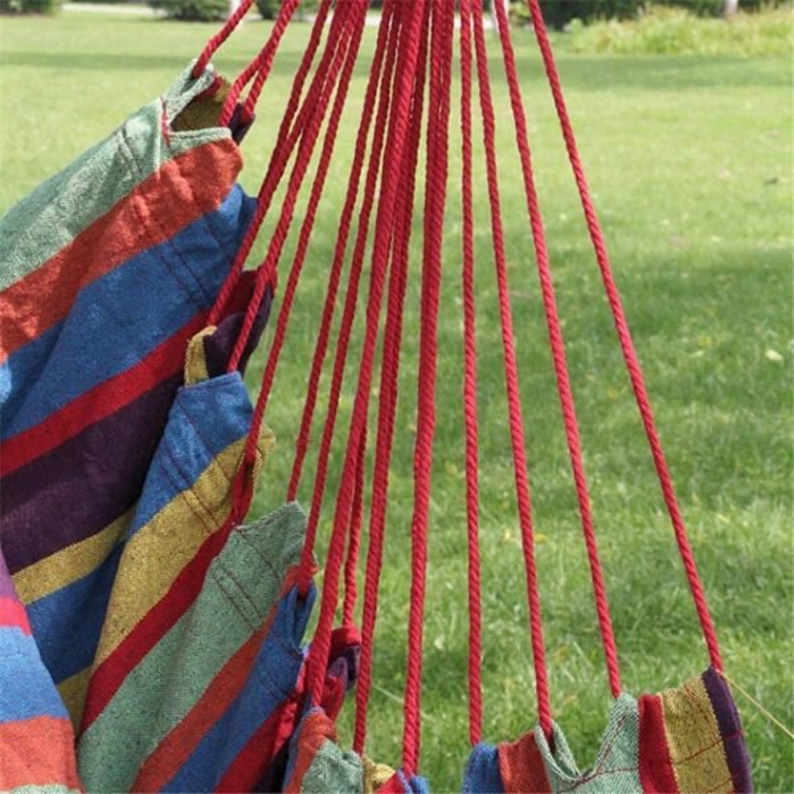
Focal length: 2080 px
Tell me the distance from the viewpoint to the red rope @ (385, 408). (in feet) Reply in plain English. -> Approximately 4.2ft.
